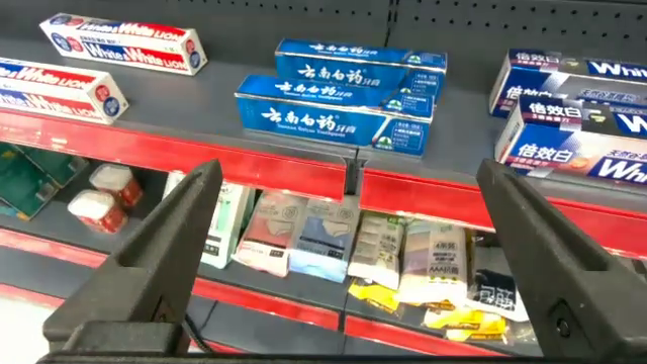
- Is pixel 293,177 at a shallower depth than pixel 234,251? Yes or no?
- Yes.
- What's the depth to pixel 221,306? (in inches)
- 39.6 in.
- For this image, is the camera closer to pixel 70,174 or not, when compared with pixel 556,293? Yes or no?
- No.
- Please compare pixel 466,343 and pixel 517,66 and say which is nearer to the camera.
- Pixel 517,66.
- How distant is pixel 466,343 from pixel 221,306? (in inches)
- 27.5 in.
